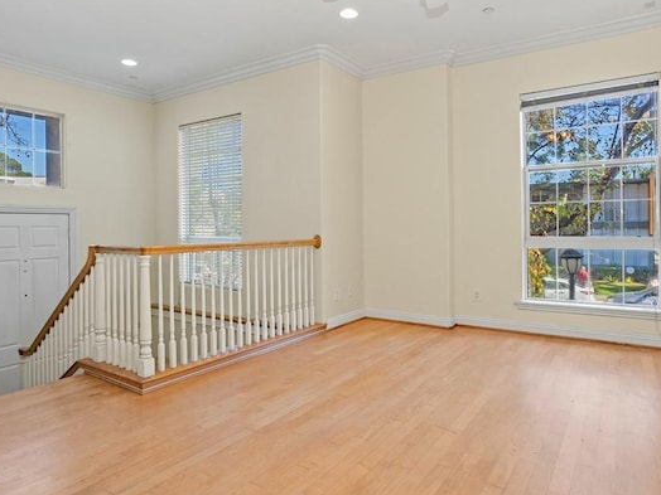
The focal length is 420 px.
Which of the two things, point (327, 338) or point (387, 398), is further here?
point (327, 338)

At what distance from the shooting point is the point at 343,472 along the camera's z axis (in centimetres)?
196

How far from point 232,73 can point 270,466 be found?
177 inches

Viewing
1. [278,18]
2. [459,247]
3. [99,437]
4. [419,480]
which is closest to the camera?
[419,480]

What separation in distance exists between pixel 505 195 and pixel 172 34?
3752mm

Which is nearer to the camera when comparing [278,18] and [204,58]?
[278,18]

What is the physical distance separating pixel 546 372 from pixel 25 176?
18.9 feet

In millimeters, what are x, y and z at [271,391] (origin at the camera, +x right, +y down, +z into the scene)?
(-398, 985, 2952)

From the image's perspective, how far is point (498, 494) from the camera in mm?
1767

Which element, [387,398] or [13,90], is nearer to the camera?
[387,398]

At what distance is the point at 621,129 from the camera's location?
3.88m

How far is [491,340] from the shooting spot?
13.3 ft

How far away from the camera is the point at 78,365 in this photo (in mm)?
3491

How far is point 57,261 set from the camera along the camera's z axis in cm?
524

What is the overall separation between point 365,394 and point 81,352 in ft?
7.97

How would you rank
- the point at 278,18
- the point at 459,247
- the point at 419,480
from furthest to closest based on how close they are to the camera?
the point at 459,247
the point at 278,18
the point at 419,480

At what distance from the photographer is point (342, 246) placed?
487 cm

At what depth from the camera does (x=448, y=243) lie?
4.57 meters

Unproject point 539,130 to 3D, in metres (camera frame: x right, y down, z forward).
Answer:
(2.18, -1.22, 4.26)

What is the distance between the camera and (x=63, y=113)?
5.23 metres

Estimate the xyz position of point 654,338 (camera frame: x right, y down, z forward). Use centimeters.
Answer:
(294, 82, 373)

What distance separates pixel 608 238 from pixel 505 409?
7.83 feet

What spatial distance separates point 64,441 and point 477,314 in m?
3.80
